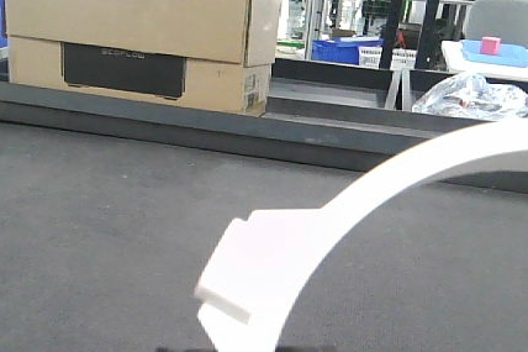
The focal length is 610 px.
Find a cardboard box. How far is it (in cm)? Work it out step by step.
Pixel: (184, 42)
Edges: (8, 25), (275, 51)
Apparent size = sqrt((275 - 8)^2 + (51 - 25)^2) = 268 px
Physical size: about 49.6 cm
Distance from the camera = focal length * physical size / apparent size = 610 * 49.6 / 268 = 112.9 cm
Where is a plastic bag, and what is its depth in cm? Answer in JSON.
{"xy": [463, 95], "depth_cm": 171.3}
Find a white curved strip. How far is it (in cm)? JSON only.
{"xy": [268, 253], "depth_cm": 12.8}
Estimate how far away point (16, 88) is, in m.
1.16
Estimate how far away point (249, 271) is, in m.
0.13
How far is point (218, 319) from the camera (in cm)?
12.0
